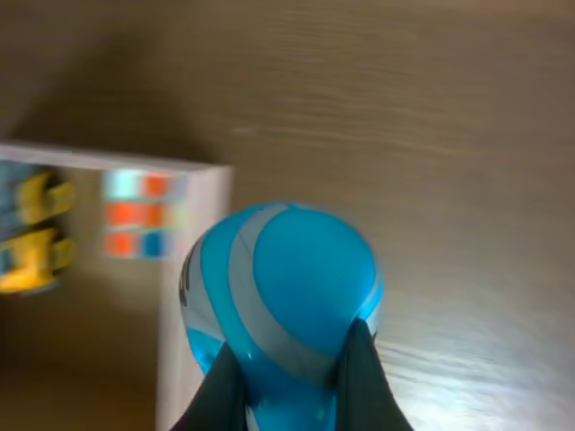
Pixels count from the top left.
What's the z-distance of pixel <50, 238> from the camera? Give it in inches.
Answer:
10.9
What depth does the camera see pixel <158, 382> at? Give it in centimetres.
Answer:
31.7
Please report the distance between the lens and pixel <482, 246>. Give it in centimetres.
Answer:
29.0
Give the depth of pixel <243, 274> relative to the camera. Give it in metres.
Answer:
0.087
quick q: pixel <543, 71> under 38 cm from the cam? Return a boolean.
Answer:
True
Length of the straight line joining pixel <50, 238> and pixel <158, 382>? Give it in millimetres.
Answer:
146
